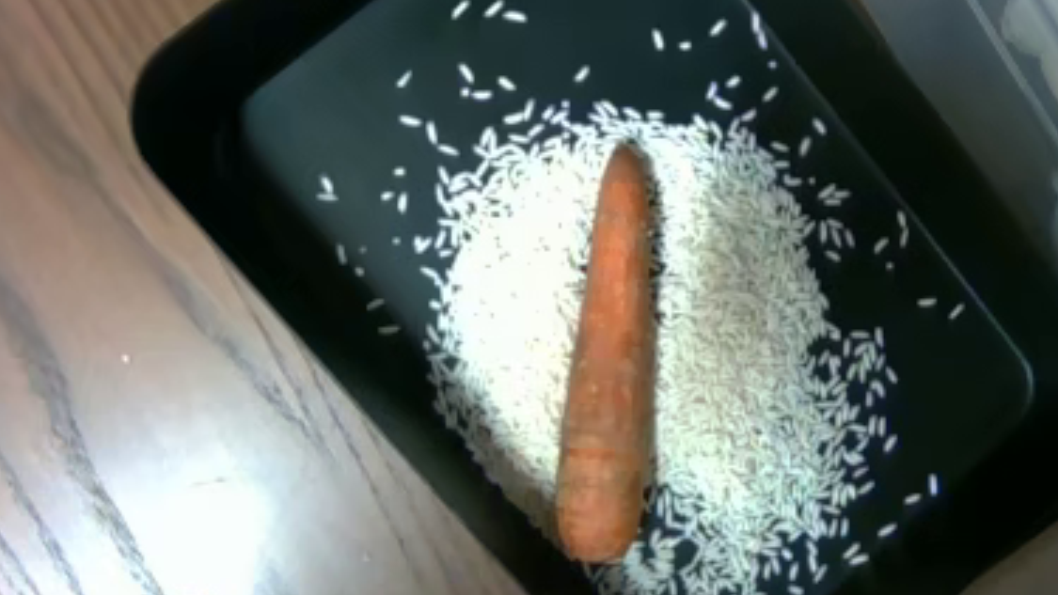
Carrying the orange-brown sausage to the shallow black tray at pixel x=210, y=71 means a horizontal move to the left in the frame.
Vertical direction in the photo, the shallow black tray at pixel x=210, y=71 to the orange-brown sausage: down.
